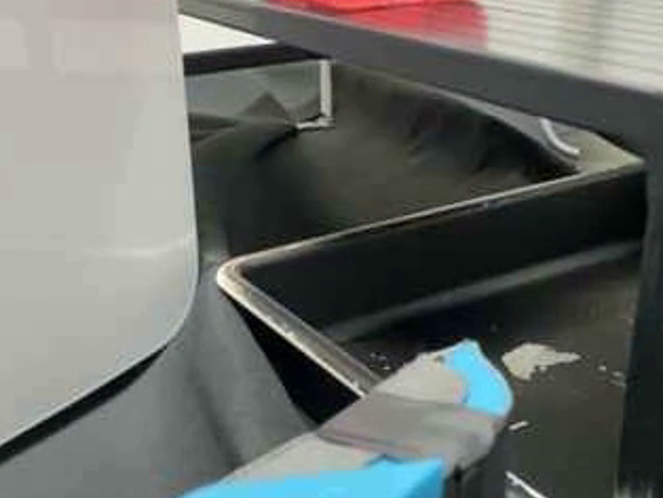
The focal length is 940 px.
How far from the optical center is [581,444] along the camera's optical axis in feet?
1.109

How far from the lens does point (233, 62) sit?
0.751 meters

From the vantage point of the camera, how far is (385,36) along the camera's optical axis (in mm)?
278

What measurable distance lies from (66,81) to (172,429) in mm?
125

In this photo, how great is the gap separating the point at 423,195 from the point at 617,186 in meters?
0.147

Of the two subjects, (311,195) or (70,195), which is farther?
(311,195)

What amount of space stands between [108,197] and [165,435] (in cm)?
8.7

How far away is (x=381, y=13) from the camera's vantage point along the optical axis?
0.309m

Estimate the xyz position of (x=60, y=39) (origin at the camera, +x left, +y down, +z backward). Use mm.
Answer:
(87, -67, -308)

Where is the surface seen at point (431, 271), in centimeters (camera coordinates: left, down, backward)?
(-4.7, 1.0, -44.0)

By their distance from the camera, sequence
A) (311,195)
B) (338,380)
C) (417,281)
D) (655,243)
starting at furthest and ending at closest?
(311,195), (417,281), (338,380), (655,243)

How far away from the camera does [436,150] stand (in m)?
0.695

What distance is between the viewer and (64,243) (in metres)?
0.327

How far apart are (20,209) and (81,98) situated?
43mm

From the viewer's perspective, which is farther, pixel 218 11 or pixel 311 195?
pixel 311 195

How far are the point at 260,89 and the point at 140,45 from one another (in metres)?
0.469

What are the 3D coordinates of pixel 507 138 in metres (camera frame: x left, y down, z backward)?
(-0.124, -0.078, -0.660)

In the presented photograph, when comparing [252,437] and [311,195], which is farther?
[311,195]

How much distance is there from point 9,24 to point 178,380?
0.463ft

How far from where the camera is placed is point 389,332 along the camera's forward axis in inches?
16.72

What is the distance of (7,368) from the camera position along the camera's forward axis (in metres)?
0.318

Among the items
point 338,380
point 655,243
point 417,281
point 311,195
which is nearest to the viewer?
point 655,243

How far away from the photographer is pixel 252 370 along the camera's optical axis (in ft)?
1.094
